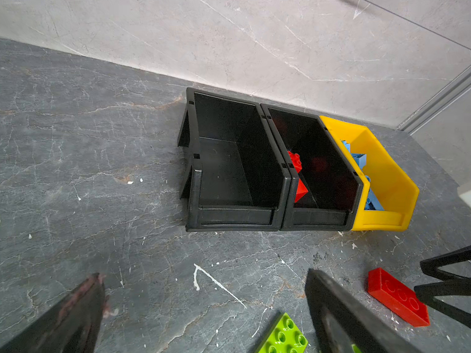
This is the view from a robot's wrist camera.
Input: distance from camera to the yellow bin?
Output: ~0.343 m
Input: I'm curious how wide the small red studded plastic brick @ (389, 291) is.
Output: ~0.036 m
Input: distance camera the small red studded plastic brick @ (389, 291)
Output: ~0.264 m
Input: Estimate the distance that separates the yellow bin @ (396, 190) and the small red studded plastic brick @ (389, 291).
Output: ~0.159 m
